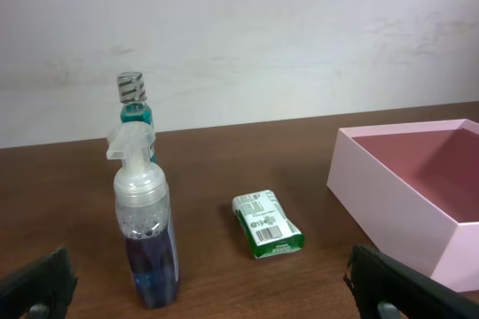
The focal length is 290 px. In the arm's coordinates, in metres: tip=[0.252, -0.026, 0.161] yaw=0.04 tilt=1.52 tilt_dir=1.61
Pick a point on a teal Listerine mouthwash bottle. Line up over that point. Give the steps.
Teal Listerine mouthwash bottle: at (136, 111)
Where the gripper would land: below the picture
Offset right in the picture ≈ -0.094 m
Offset up in the picture ≈ 0.261 m
Picture right, in the arm's axes = (cos(yaw), sin(yaw)) = (cos(0.04), sin(0.04)) = (0.999, 0.040)
Picture up, in the arm's axes = (-sin(yaw), cos(yaw)) = (-0.040, 0.999)
Move = offset right · picture right + offset up · picture up = -0.094 · (0.999, 0.040) + 0.261 · (-0.040, 0.999) = (-0.104, 0.257) m
New position = tip + move = (0.252, -0.026) + (-0.104, 0.257) = (0.148, 0.231) m
Length of the move = √((-0.104)² + 0.257²) = 0.277 m
Lined up before moving (within 0.02 m)? 0.277 ≥ 0.02, so no
